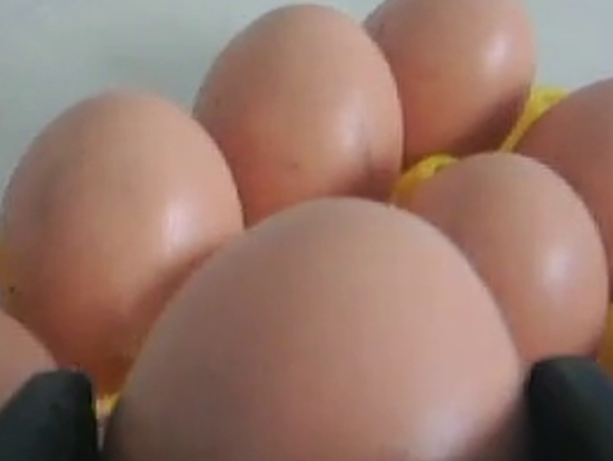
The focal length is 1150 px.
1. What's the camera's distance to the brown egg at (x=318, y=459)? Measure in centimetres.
9.6 centimetres
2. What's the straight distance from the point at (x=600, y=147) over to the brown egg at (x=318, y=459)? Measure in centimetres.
14.5 centimetres
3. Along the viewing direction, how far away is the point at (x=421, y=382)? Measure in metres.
0.099 metres
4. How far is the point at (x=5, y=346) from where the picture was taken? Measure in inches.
6.2 inches
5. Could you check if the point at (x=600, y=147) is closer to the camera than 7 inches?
no
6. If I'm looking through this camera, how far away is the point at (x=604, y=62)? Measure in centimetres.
37.4 centimetres
